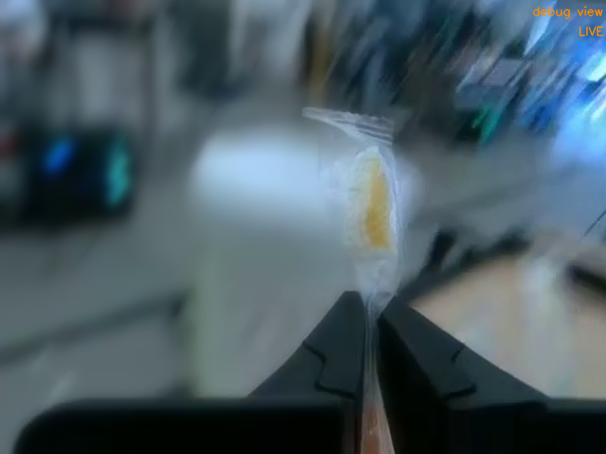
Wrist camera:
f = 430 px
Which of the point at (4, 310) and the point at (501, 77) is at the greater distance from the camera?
The point at (501, 77).
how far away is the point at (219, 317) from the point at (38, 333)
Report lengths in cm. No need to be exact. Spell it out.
One hundred sixty-three centimetres.
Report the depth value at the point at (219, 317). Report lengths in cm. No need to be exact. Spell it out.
Eighteen centimetres.
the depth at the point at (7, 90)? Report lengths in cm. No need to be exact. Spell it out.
Two hundred thirteen centimetres.
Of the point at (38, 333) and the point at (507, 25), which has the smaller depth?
The point at (38, 333).
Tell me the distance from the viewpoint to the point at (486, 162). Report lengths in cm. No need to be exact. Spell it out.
Four hundred two centimetres.
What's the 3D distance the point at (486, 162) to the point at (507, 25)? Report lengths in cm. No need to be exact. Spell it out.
One hundred thirty-three centimetres.
